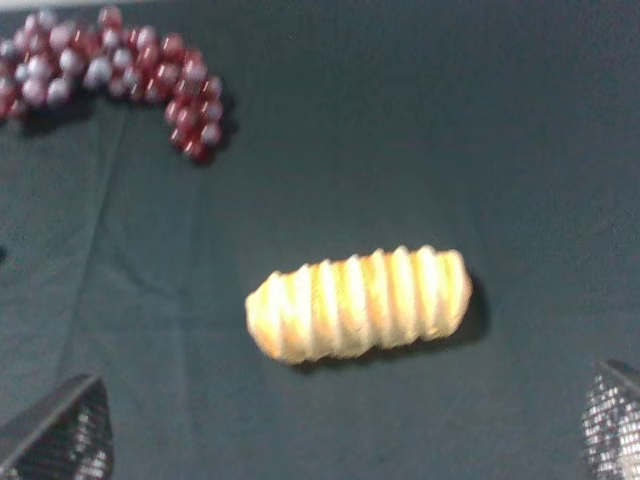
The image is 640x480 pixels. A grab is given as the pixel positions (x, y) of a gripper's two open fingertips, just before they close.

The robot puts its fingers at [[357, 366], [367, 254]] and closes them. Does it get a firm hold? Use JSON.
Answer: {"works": true}

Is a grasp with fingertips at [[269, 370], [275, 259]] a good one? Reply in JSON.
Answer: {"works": false, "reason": "off_balance"}

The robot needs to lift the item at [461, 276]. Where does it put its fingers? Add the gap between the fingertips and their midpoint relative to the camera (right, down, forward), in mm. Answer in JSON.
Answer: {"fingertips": [[344, 257], [377, 366]], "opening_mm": 86, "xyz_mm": [26, 48, 428]}

